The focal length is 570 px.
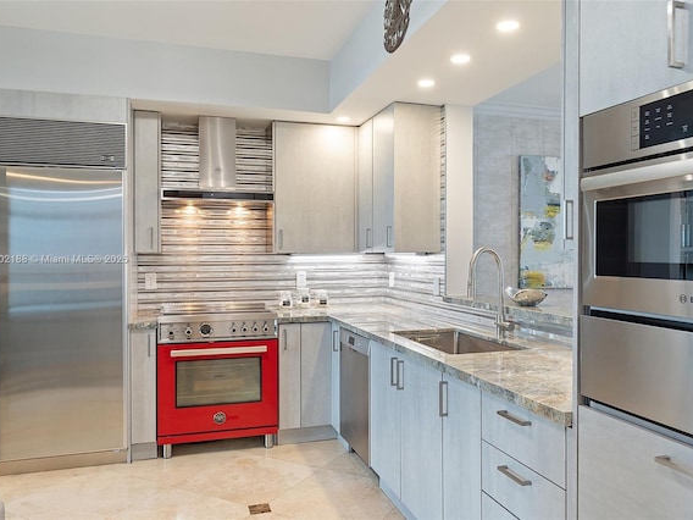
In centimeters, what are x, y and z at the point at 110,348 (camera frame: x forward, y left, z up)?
(359, 147, -55)

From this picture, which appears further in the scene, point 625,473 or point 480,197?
point 480,197

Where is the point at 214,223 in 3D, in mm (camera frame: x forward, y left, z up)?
(4401, 1014, 276)

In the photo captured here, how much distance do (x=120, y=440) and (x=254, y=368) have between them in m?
0.93

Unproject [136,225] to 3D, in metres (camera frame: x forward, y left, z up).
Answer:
(3.93, 1.44, 0.24)

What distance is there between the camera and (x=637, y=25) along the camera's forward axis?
51.2 inches

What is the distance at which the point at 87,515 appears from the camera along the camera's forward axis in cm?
290

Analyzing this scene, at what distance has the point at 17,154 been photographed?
3443 mm

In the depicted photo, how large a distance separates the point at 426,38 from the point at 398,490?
215 centimetres

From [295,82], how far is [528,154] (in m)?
2.30

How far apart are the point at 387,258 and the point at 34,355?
2.61 metres

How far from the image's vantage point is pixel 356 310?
14.0 feet

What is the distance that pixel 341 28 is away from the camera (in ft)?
11.1

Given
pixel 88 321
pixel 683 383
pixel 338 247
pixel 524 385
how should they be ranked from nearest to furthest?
1. pixel 683 383
2. pixel 524 385
3. pixel 88 321
4. pixel 338 247

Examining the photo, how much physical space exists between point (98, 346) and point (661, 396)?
3.23 m

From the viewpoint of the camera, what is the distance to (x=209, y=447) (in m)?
3.89

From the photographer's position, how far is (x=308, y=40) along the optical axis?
3596 millimetres

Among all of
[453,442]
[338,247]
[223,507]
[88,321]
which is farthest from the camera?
[338,247]

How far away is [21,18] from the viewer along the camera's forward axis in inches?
132

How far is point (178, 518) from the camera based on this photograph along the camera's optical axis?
285 centimetres

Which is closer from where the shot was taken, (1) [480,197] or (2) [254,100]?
(2) [254,100]

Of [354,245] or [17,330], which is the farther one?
[354,245]

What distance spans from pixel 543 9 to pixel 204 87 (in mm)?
2292
